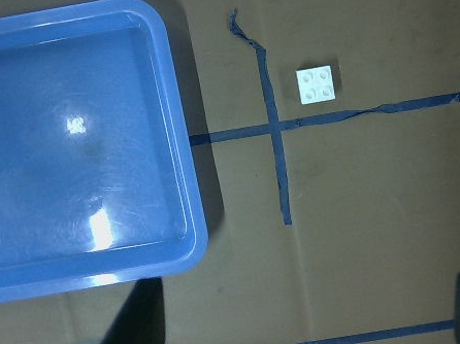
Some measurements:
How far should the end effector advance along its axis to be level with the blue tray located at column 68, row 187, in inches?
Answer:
12.5
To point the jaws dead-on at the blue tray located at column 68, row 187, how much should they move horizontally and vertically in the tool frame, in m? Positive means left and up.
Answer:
0.217, -0.047
